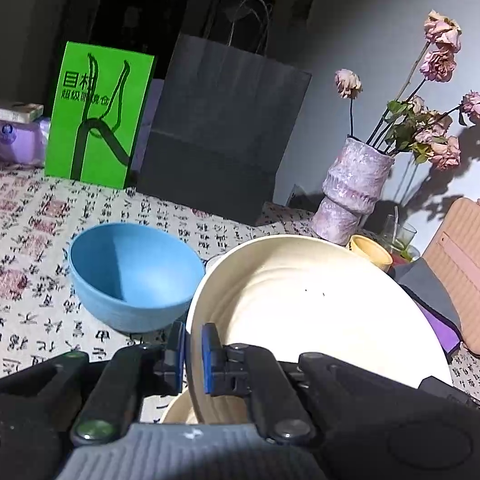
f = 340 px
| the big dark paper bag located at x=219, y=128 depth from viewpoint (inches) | 23.9 |
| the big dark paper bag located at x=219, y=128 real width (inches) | 10.0 |
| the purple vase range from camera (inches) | 26.7 |
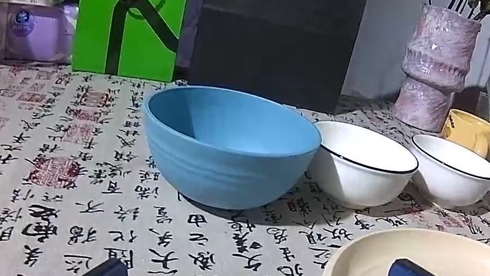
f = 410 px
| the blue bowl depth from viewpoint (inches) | 10.9 |
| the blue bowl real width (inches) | 5.0 |
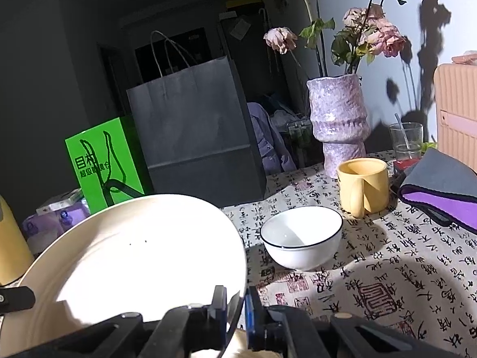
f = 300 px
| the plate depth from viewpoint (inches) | 8.6 |
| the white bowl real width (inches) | 4.3 |
